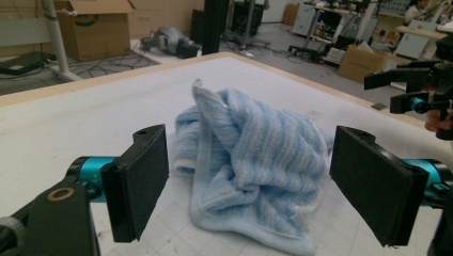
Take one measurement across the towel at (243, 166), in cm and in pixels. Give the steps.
Physical size ≈ 15.9 cm
Edge pixels: (173, 146), (321, 188)
Size in the image = sqrt((321 - 173)^2 + (188 - 146)^2) = 154 px
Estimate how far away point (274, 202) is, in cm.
22.0
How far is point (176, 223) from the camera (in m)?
0.195
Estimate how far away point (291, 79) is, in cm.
55.6
